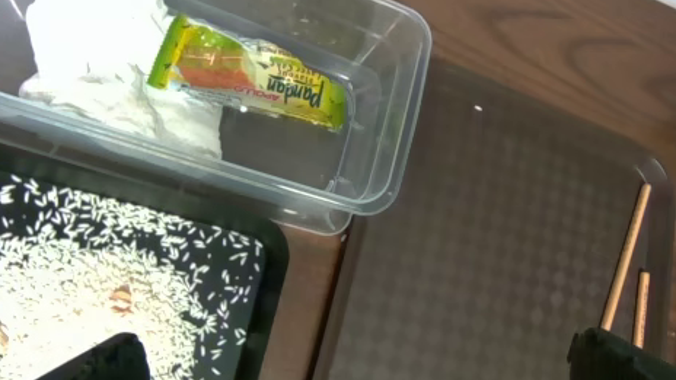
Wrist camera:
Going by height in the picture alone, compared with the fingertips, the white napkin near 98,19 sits higher.
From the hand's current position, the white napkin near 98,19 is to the left.
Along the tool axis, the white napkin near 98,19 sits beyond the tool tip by 10 in.
